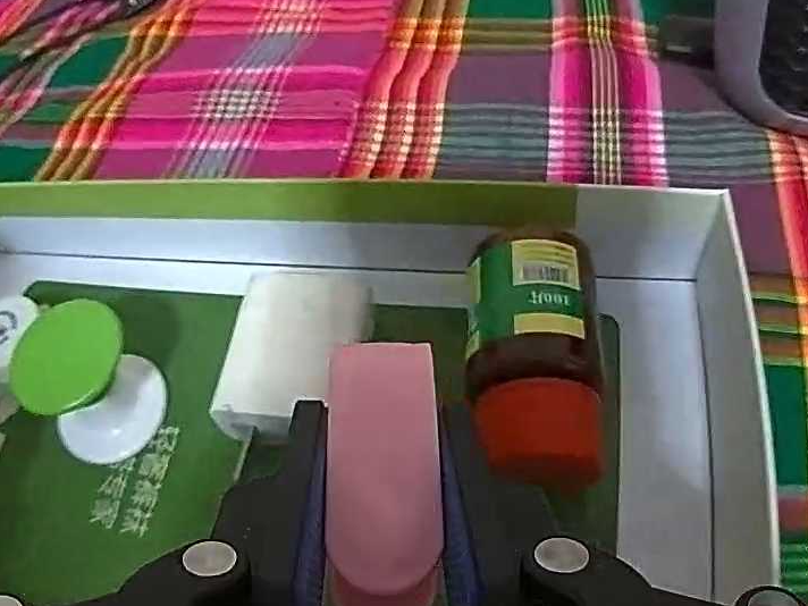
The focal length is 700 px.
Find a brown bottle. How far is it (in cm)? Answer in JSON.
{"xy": [533, 361], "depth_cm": 13.7}
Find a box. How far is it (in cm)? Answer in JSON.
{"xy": [732, 282], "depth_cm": 14.1}
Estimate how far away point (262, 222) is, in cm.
18.9
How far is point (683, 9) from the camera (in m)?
0.264
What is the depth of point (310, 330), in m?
0.164
